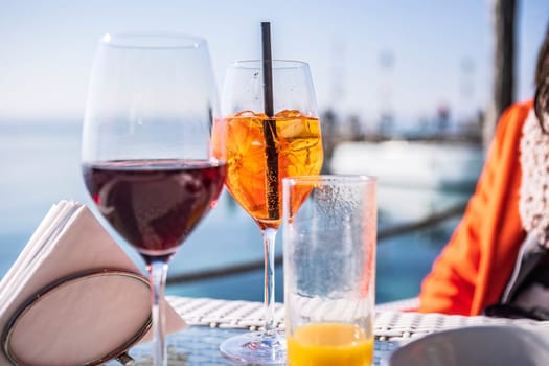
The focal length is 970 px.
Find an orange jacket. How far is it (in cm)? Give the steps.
Location: (483, 231)
Opposite edges: (454, 313), (529, 101)
Apparent span = sqrt((529 - 454)**2 + (313 - 101)**2) = 225 px
Real span ~ 33.0 cm
Depth = focal length * real span / apparent span = 970 * 33.0 / 225 = 142.3 cm
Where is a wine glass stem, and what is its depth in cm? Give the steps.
Location: (269, 280)
Opposite edges: (269, 228), (269, 337)
Apparent span = 337 - 228 = 109 px
Real span ~ 8.6 cm
Depth = focal length * real span / apparent span = 970 * 8.6 / 109 = 76.5 cm
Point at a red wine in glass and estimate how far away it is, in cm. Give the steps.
Location: (155, 199)
Opposite edges: (93, 199), (216, 199)
Apparent span = 216 - 93 = 123 px
Real span ~ 7.9 cm
Depth = focal length * real span / apparent span = 970 * 7.9 / 123 = 62.3 cm
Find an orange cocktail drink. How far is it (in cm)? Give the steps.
Location: (255, 161)
Opposite edges: (244, 208), (293, 111)
Apparent span = sqrt((293 - 244)**2 + (208 - 111)**2) = 109 px
Real span ~ 8.5 cm
Depth = focal length * real span / apparent span = 970 * 8.5 / 109 = 75.6 cm
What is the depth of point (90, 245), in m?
0.718
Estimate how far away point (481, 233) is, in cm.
144.4
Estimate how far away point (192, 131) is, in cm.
60.7
